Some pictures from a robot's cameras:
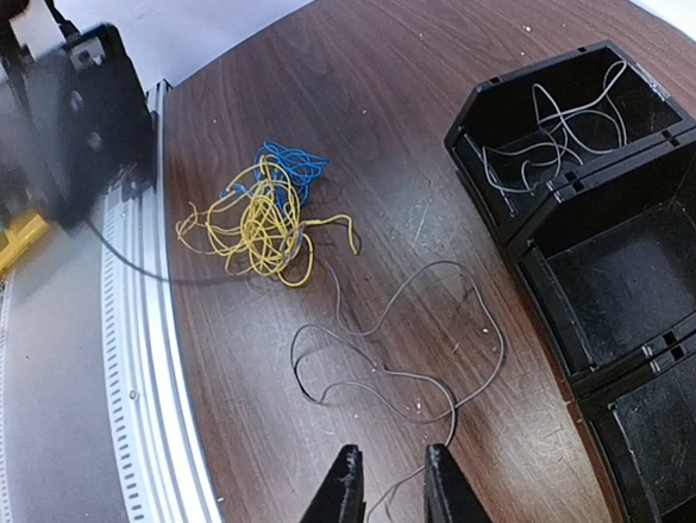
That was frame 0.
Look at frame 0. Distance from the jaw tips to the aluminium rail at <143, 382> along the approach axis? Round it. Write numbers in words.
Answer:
twenty-one centimetres
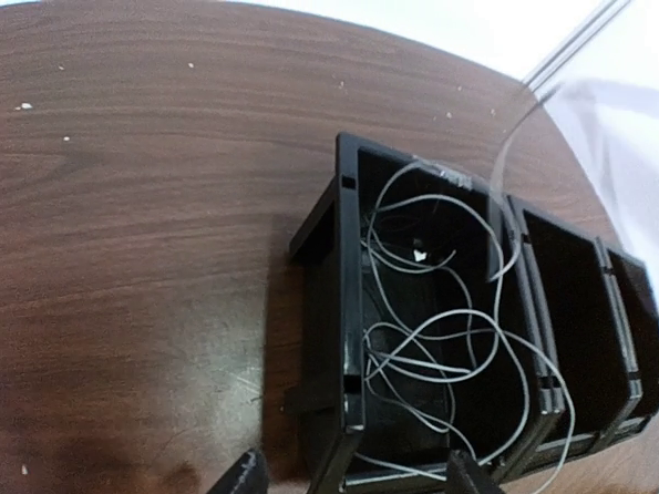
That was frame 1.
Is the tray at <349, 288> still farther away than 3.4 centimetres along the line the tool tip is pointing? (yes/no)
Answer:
yes
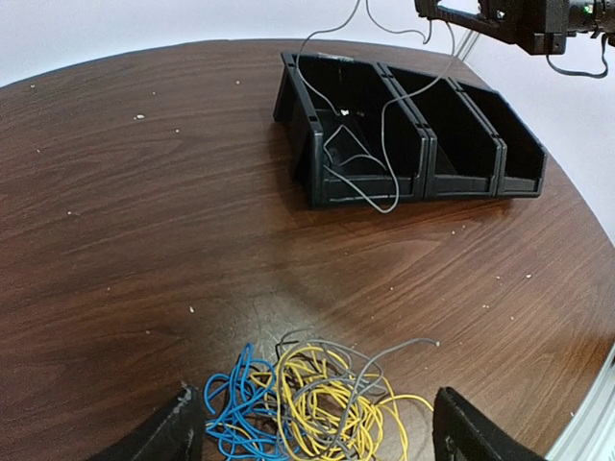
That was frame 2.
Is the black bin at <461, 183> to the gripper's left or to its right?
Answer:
right
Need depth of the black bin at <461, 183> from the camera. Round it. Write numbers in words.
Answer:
thirty-three centimetres
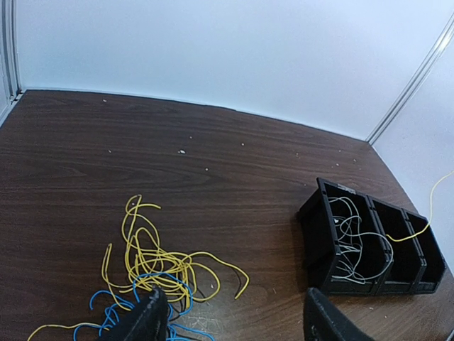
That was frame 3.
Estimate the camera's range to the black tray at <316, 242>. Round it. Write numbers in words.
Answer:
thirty-four centimetres
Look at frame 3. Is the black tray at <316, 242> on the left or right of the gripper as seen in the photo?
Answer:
right
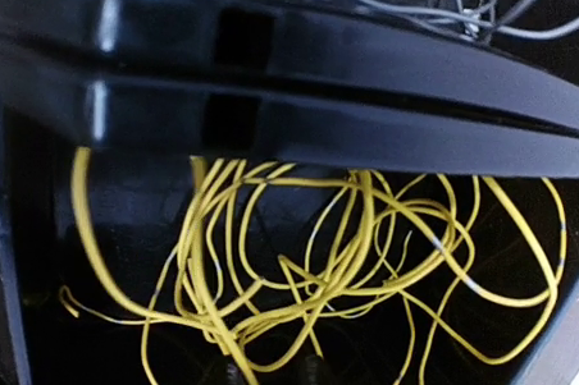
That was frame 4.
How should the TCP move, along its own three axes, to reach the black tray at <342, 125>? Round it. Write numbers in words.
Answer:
one centimetre to the right; seven centimetres up; one centimetre back
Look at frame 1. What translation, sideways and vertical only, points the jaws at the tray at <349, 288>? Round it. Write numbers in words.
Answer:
zero centimetres to the left; two centimetres up
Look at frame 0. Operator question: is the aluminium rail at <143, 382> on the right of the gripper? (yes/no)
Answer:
no
